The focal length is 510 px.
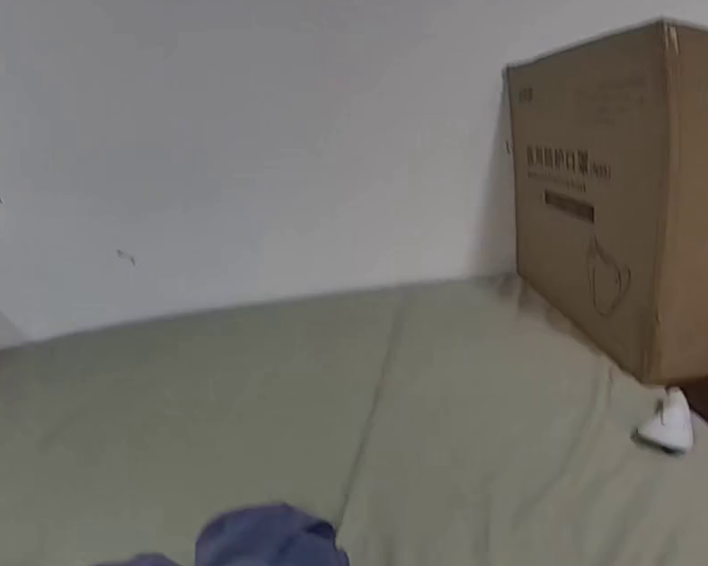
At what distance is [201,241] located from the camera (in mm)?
1161

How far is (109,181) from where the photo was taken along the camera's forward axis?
3.623 ft

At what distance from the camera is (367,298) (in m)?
1.11

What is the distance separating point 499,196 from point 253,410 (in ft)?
2.60

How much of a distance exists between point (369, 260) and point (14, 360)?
888mm

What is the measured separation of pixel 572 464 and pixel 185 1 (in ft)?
3.78

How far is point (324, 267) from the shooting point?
3.930 feet

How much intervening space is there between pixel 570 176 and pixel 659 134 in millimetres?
292

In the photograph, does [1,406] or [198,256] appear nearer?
[1,406]

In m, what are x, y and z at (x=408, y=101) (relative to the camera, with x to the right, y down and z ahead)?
(0.122, -0.411, 1.109)

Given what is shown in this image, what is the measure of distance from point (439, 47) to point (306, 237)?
53.3cm

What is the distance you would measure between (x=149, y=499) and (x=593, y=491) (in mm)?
480

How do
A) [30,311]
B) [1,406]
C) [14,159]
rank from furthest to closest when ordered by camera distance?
1. [30,311]
2. [14,159]
3. [1,406]

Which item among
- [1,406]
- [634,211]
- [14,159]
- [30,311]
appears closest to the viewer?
[634,211]

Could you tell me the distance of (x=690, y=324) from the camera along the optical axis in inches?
24.18

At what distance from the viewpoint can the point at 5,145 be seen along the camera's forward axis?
1.05m

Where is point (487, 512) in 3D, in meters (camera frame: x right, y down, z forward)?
(0.130, 0.213, 0.438)

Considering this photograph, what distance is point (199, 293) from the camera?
3.905ft

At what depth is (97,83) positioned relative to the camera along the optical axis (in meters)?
1.04

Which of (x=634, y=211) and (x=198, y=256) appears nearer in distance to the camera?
(x=634, y=211)

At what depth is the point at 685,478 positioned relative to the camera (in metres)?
0.44

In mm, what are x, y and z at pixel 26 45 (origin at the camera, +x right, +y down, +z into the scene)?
(-764, -611, 995)

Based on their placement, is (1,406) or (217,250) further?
(217,250)
